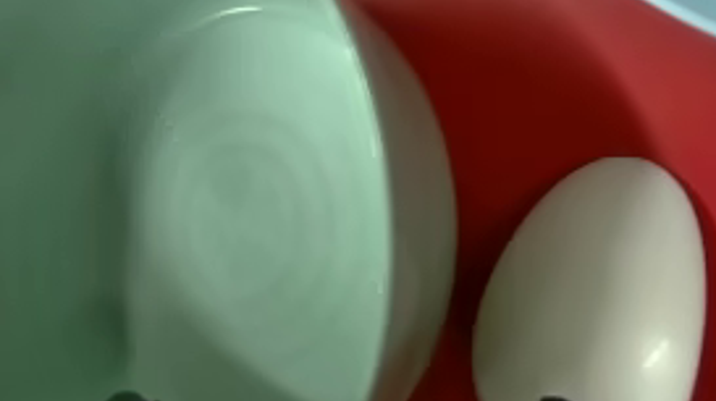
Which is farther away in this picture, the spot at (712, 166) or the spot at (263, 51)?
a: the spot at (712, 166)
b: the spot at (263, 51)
b

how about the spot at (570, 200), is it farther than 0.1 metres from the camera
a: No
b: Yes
b

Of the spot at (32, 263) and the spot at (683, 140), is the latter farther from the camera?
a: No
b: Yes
a

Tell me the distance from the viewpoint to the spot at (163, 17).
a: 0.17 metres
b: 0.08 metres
a

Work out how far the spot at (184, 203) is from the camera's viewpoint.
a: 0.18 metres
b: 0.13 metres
a

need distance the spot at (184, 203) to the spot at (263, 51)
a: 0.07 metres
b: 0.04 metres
b

